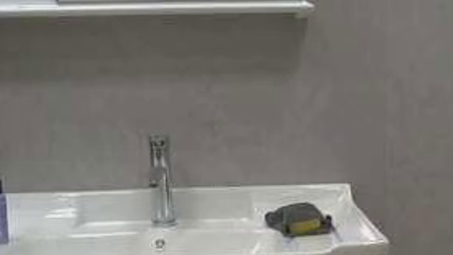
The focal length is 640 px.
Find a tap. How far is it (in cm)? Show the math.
Pixel: (159, 142)
Edge pixels: (157, 135), (165, 224)
Span in pixels = √((165 − 157)² + (224 − 135)²) = 89 px
Actual span ≈ 17.5 cm
Depth = focal length × actual span ÷ span in pixels = 640 × 17.5 ÷ 89 = 125.8 cm
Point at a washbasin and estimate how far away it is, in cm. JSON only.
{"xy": [72, 237], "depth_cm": 119.5}
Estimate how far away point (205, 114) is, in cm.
128.5
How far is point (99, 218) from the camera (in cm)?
127.5
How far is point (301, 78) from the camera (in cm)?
128.5
